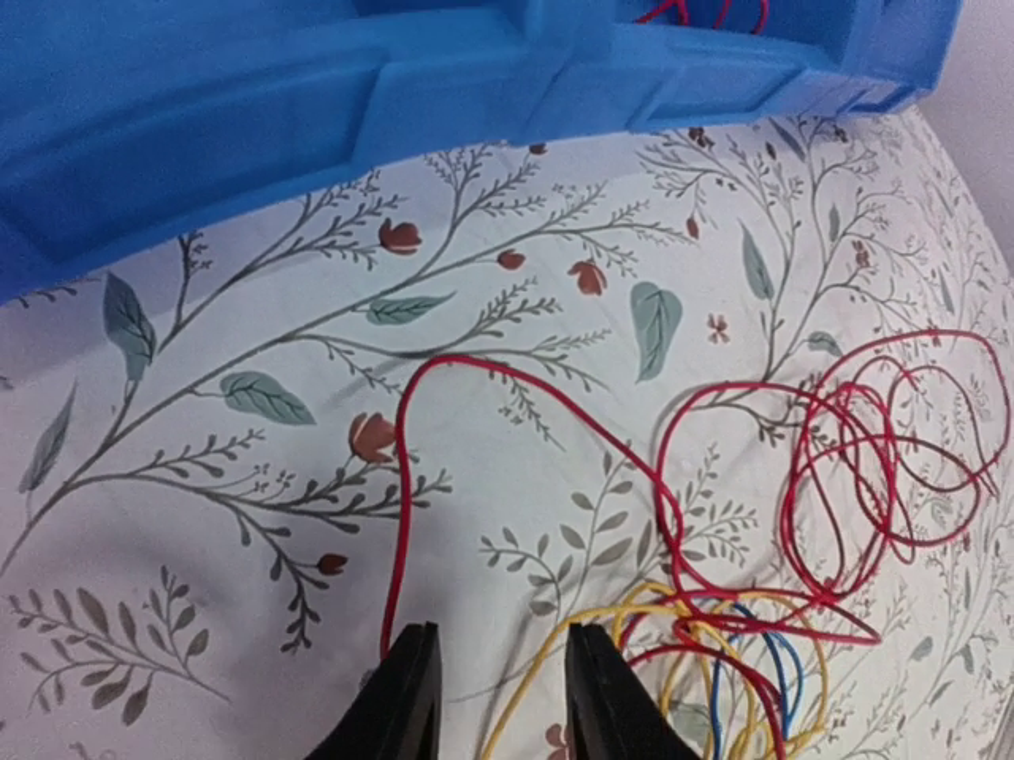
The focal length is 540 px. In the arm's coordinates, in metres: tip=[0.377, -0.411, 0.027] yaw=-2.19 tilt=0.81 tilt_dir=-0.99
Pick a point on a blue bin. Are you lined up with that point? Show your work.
Blue bin: at (160, 119)
Going straight down, the gripper lands at: (464, 624)
Error right in the image: about -0.069 m
Error up in the image: about 0.080 m
Image right, in the arm's axes = (cos(yaw), sin(yaw)) = (cos(-2.19), sin(-2.19)) = (-0.580, -0.814)
Image up, in the arm's axes = (-sin(yaw), cos(yaw)) = (0.814, -0.580)
Move = error right * image right + error up * image up = -0.069 * (-0.580, -0.814) + 0.080 * (0.814, -0.580) = (0.105, 0.010) m
New position = tip + move = (0.377, -0.411) + (0.105, 0.010) = (0.482, -0.401) m
Length of the move = sqrt(0.105^2 + 0.010^2) = 0.105 m
Lined up (within 0.02 m)? 0.105 >= 0.02, so no
